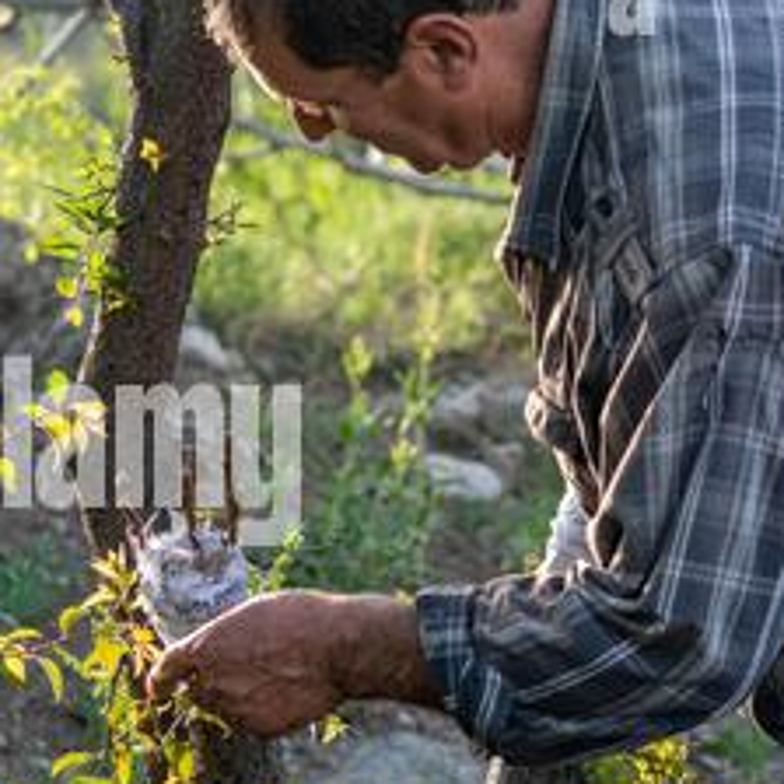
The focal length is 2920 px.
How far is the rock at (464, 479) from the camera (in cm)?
613.3
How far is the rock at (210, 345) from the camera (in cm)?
616.8
